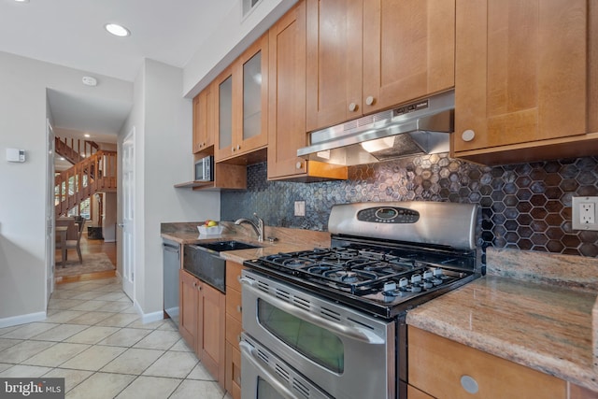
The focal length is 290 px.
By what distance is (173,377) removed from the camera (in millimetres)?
2000

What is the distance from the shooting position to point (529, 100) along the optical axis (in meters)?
0.85

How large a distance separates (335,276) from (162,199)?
251 centimetres

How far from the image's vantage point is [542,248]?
1.09 m

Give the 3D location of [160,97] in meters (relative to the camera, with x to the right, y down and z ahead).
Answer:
(-1.45, -1.06, 3.02)

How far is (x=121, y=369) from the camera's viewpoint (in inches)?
81.8

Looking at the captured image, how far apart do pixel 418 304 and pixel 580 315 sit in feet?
1.34

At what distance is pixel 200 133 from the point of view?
3.07 m

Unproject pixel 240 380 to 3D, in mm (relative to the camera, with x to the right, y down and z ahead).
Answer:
(-324, 1004, 1606)

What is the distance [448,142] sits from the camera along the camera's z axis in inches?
50.9

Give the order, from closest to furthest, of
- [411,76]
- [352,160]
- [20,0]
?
[411,76]
[352,160]
[20,0]

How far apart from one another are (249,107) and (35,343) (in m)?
2.71

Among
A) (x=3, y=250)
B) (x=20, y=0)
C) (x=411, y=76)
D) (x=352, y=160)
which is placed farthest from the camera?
(x=3, y=250)

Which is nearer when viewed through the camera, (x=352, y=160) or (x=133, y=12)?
(x=352, y=160)

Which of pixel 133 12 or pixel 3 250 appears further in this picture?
pixel 3 250

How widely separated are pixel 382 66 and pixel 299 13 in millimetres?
779

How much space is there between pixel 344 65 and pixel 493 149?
80 cm

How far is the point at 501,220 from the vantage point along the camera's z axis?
1.19 metres

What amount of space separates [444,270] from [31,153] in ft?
12.7

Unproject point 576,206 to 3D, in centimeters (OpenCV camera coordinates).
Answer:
(97, 2, 102)

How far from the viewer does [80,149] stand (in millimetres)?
9148

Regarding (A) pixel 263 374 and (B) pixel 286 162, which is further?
(B) pixel 286 162

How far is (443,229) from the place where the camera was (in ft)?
4.13
